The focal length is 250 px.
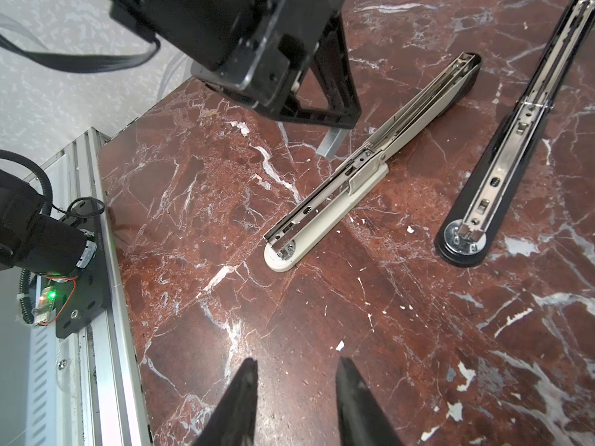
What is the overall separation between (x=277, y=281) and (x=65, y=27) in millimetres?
557

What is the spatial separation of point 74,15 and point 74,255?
39.7 cm

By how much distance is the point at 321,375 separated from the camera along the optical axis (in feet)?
0.669

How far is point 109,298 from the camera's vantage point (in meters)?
0.306

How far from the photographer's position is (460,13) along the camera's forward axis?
33.4 cm

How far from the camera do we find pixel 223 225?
30.4cm

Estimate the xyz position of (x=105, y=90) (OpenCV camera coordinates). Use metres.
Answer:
(-0.388, -0.251, 0.510)

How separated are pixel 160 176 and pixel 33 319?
0.773 ft

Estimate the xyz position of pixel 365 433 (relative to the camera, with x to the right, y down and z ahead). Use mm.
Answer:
(16, 47, 61)

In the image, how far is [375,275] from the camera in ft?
0.738

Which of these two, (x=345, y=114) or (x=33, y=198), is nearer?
(x=345, y=114)

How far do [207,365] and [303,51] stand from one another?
0.810 ft

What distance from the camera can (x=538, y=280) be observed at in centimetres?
18.9

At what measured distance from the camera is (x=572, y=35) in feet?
0.776

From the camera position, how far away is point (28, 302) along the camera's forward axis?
1.139 feet

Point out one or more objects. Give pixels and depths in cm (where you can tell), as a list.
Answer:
- staples [331,147]
- white stapler [332,200]: 25.3 cm

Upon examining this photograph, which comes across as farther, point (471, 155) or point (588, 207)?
point (471, 155)

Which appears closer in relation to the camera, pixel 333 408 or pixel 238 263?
pixel 333 408
